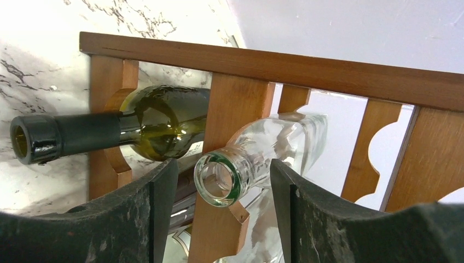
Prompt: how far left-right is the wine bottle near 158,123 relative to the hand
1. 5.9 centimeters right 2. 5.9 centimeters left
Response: 2.

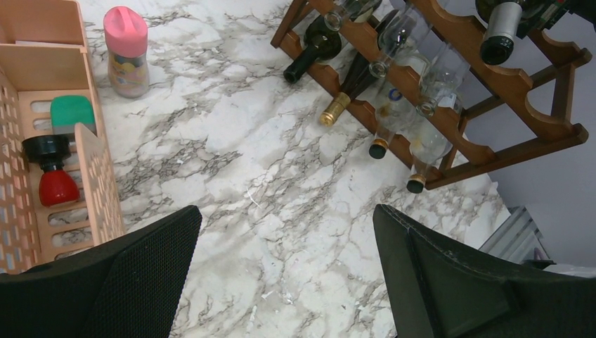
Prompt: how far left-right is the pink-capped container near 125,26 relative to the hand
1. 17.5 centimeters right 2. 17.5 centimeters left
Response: 2.

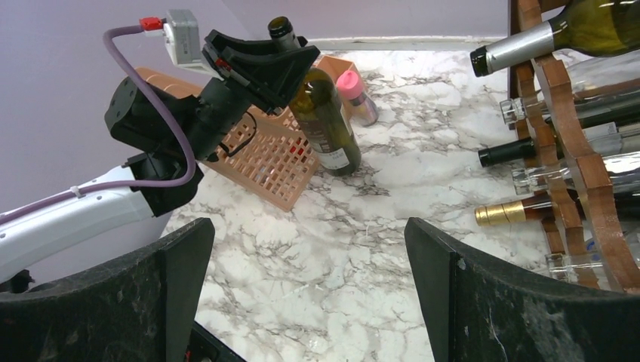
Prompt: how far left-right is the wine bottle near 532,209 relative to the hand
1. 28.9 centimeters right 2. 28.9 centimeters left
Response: 1.

